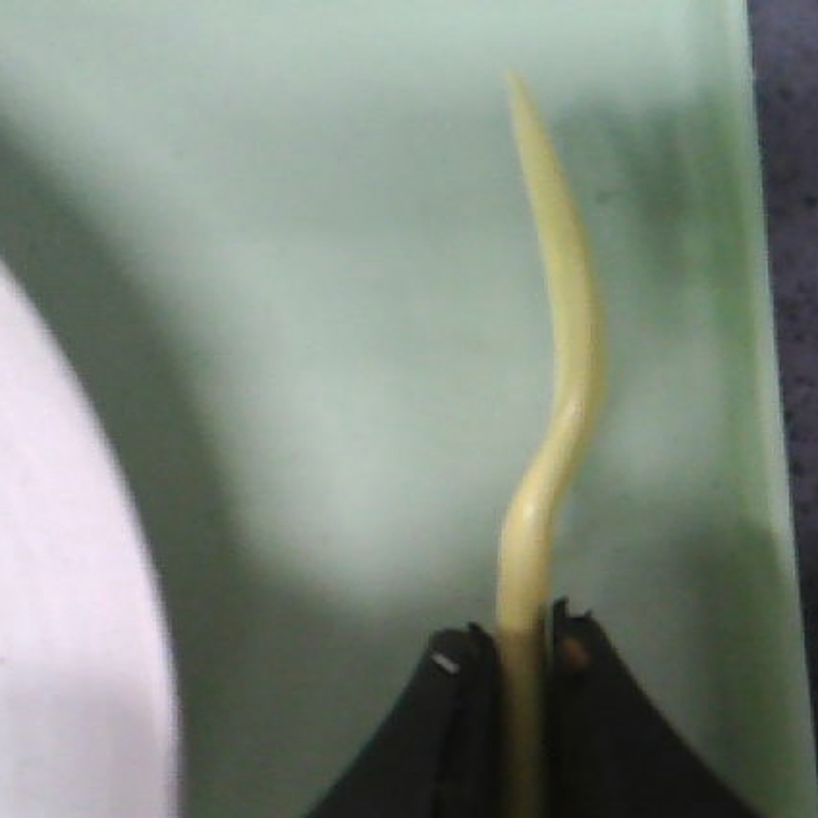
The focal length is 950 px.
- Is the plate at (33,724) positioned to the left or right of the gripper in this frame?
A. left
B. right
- A.
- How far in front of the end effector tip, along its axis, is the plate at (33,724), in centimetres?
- 1.5cm
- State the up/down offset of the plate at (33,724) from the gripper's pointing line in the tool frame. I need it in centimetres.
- down 1.4cm
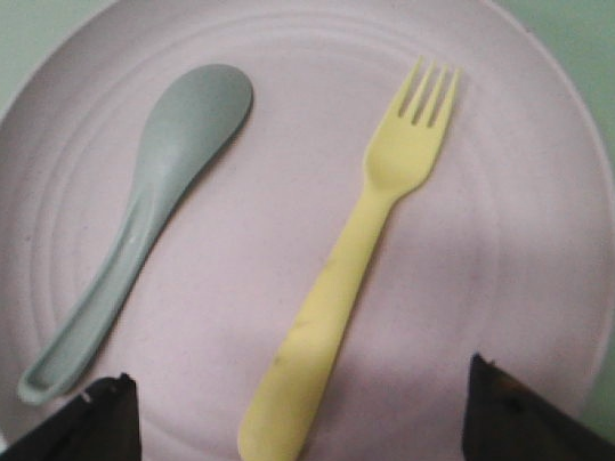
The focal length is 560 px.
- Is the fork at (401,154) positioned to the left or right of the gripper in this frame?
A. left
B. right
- B.
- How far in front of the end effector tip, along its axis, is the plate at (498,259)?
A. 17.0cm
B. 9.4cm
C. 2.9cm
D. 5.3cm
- B.
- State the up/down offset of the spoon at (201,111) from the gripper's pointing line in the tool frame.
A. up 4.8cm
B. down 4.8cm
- A.
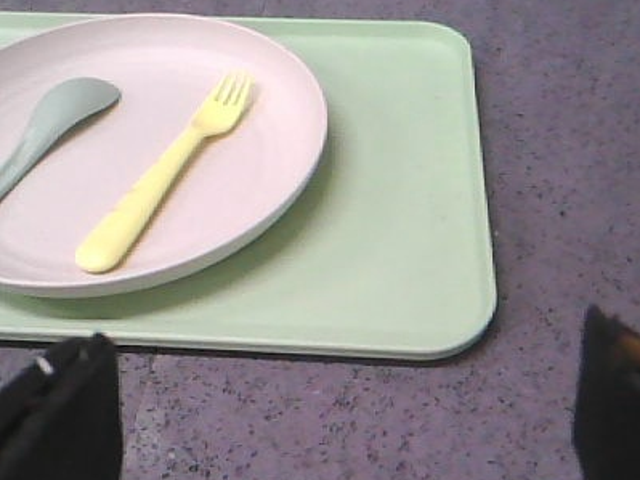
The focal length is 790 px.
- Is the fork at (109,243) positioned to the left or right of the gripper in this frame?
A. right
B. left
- B.
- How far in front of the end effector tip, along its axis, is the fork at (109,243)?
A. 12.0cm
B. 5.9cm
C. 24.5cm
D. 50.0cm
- C.
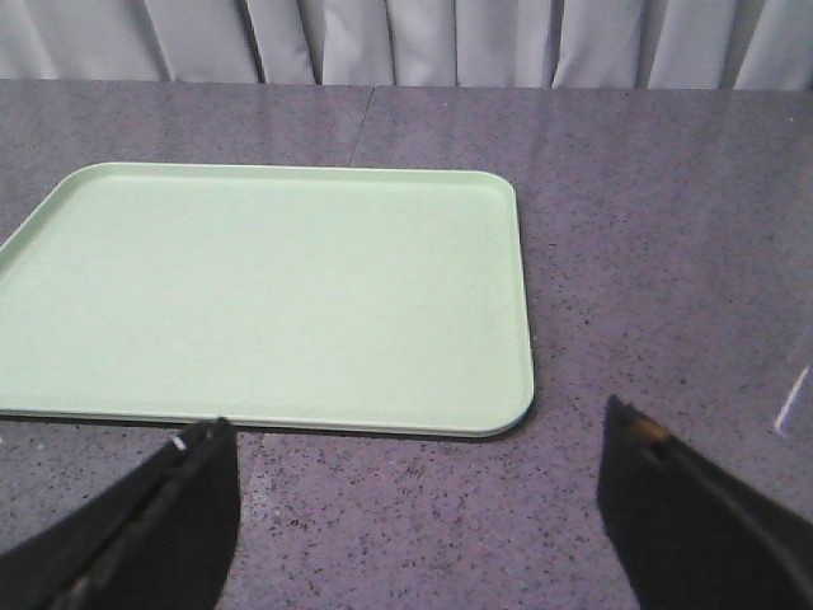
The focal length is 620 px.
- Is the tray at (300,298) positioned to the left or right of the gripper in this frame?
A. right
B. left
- B.
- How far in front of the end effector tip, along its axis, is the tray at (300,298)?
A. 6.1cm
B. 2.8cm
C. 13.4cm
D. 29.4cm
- D.
